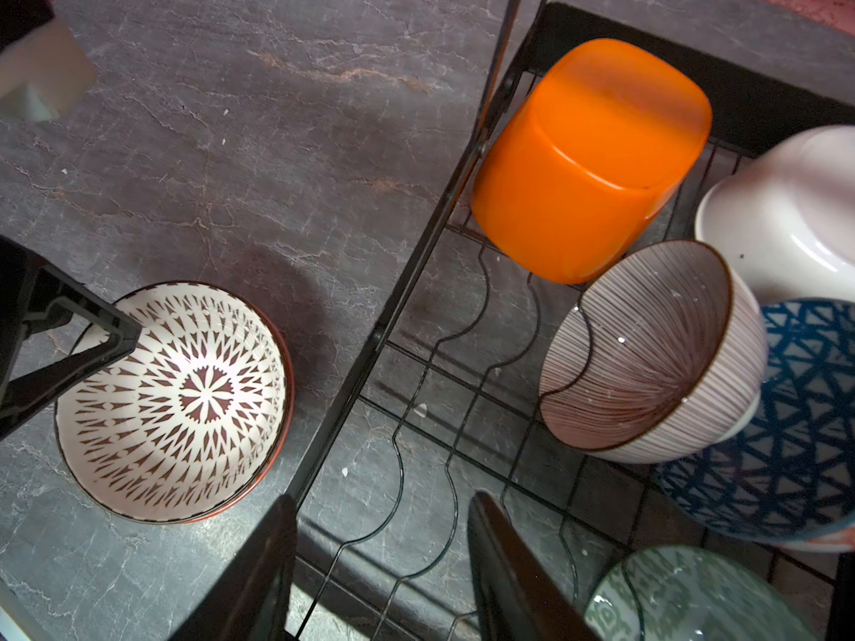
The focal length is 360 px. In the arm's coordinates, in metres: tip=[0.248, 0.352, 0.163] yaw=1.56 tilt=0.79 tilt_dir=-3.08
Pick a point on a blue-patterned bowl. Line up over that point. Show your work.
Blue-patterned bowl: at (795, 486)
Going straight down, the gripper lands at: (393, 474)
Offset right in the picture ≈ 0.207 m
Offset up in the picture ≈ 0.001 m
Picture right, in the arm's axes = (cos(yaw), sin(yaw)) = (cos(1.56), sin(1.56)) = (0.011, 1.000)
Picture up, in the arm's axes = (-sin(yaw), cos(yaw)) = (-1.000, 0.011)
Move = offset right * picture right + offset up * picture up = 0.207 * (0.011, 1.000) + 0.001 * (-1.000, 0.011) = (0.001, 0.207) m
New position = tip + move = (0.248, 0.352) + (0.001, 0.207) = (0.249, 0.559) m
Length of the move = sqrt(0.001^2 + 0.207^2) = 0.207 m
Lined up already (within 0.02 m)? 0.207 >= 0.02, so no
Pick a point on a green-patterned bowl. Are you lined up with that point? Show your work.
Green-patterned bowl: at (699, 597)
Going straight down, the gripper lands at: (393, 474)
Offset right in the picture ≈ 0.157 m
Offset up in the picture ≈ -0.049 m
Picture right, in the arm's axes = (cos(yaw), sin(yaw)) = (cos(1.56), sin(1.56)) = (0.011, 1.000)
Picture up, in the arm's axes = (-sin(yaw), cos(yaw)) = (-1.000, 0.011)
Move = offset right * picture right + offset up * picture up = 0.157 * (0.011, 1.000) + (-0.049) * (-1.000, 0.011) = (0.051, 0.156) m
New position = tip + move = (0.248, 0.352) + (0.051, 0.156) = (0.299, 0.508) m
Length of the move = sqrt(0.051^2 + 0.156^2) = 0.164 m
Lined up (within 0.02 m)? 0.164 >= 0.02, so no
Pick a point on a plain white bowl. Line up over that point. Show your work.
Plain white bowl: at (798, 219)
Going straight down, the gripper lands at: (393, 474)
Offset right in the picture ≈ 0.219 m
Offset up in the picture ≈ 0.126 m
Picture right, in the arm's axes = (cos(yaw), sin(yaw)) = (cos(1.56), sin(1.56)) = (0.011, 1.000)
Picture up, in the arm's axes = (-sin(yaw), cos(yaw)) = (-1.000, 0.011)
Move = offset right * picture right + offset up * picture up = 0.219 * (0.011, 1.000) + 0.126 * (-1.000, 0.011) = (-0.124, 0.220) m
New position = tip + move = (0.248, 0.352) + (-0.124, 0.220) = (0.124, 0.572) m
Length of the move = sqrt((-0.124)^2 + 0.220^2) = 0.253 m
Lined up already (within 0.02 m)? 0.253 >= 0.02, so no
